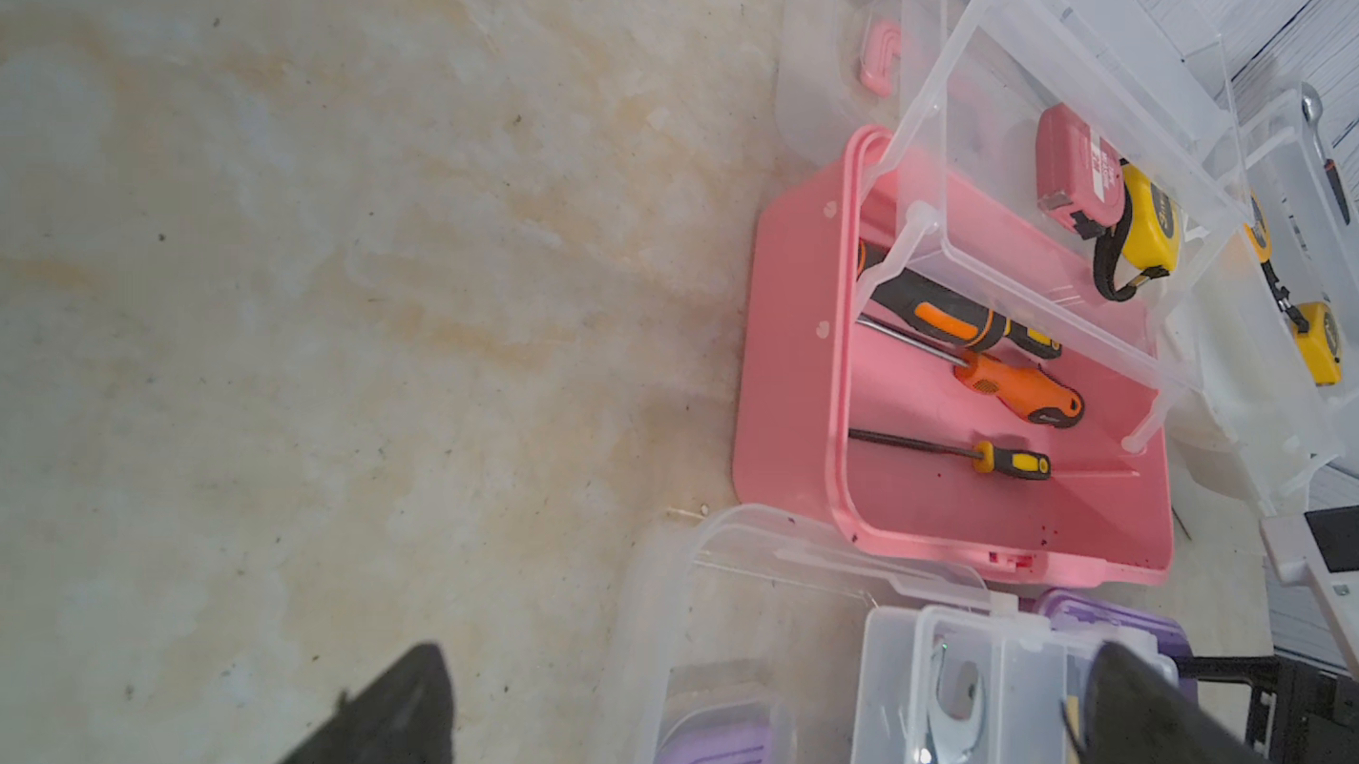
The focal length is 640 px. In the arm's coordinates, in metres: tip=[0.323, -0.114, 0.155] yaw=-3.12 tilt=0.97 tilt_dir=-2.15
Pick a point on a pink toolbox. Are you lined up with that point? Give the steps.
Pink toolbox: at (1081, 526)
Spot straight below the gripper: (460, 571)
Gap right in the image: about 0.331 m
Gap up in the image: about 0.005 m
Image right, in the arm's axes = (cos(yaw), sin(yaw)) = (cos(-3.12), sin(-3.12)) = (-1.000, -0.022)
Image up, in the arm's axes = (-sin(yaw), cos(yaw)) = (0.022, -1.000)
Move = gap right * image right + gap up * image up = 0.331 * (-1.000, -0.022) + 0.005 * (0.022, -1.000) = (-0.331, -0.012) m
Goal = tip + move = (0.323, -0.114) + (-0.331, -0.012) = (-0.008, -0.126) m
Length of the move = sqrt((-0.331)^2 + (-0.012)^2) = 0.331 m
Lined up (within 0.02 m)? 0.331 >= 0.02, so no
